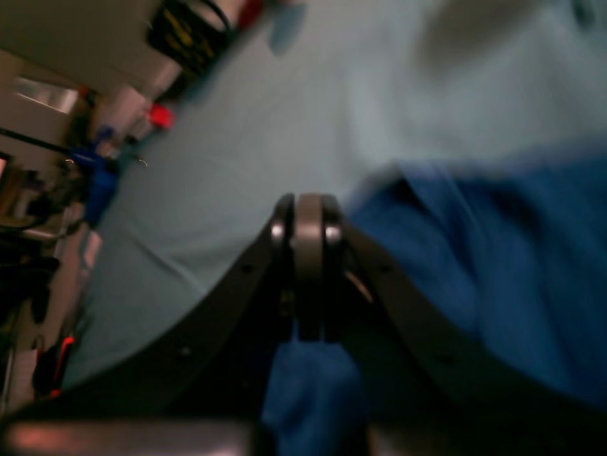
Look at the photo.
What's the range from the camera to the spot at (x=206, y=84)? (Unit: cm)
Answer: 56.0
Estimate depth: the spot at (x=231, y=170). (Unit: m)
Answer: 0.428
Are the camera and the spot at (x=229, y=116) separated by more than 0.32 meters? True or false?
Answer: true
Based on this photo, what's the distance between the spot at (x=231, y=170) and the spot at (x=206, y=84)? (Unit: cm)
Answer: 21.7
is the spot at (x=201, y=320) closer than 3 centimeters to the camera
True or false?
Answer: false
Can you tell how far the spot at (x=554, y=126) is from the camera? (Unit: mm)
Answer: 188
